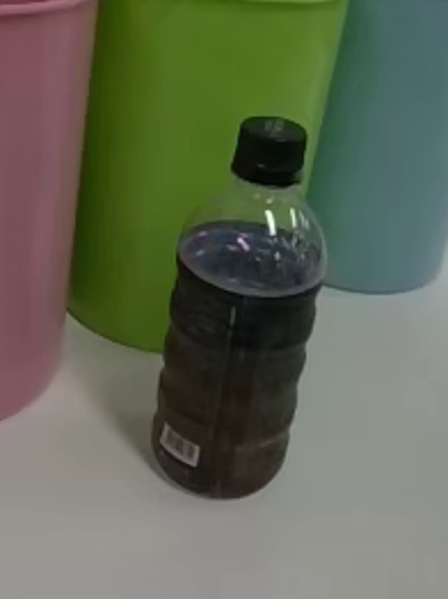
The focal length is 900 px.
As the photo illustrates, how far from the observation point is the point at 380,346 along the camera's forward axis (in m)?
0.585

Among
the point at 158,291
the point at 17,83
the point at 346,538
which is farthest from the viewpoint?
the point at 158,291

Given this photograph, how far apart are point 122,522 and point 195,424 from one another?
0.056 meters

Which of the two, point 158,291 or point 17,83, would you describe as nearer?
point 17,83

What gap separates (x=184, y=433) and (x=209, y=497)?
0.037 meters

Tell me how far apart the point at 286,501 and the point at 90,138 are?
0.719 ft

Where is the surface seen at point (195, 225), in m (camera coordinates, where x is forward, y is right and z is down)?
(0.402, -0.013, -0.034)

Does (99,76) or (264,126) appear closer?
(264,126)

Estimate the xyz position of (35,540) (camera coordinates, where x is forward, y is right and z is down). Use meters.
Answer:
(0.413, -0.084, 0.106)

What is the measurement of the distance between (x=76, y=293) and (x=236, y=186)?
0.192 m

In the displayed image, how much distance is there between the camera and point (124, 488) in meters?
0.449

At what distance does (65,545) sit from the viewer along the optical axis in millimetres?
412

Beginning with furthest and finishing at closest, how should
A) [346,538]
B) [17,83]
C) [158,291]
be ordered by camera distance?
[158,291]
[346,538]
[17,83]

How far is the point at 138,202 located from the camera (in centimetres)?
49.5

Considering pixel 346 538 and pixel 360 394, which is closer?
pixel 346 538

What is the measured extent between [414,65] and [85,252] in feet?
0.766

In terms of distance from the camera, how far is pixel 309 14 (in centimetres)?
44.6

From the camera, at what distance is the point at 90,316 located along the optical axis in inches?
21.82

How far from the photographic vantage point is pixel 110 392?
0.511m

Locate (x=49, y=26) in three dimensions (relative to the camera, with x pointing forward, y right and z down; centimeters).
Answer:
(36.8, -7.4, -11.5)

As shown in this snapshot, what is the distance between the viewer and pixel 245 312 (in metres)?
0.393

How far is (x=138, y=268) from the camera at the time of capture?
517 mm

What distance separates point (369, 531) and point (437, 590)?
4.2cm
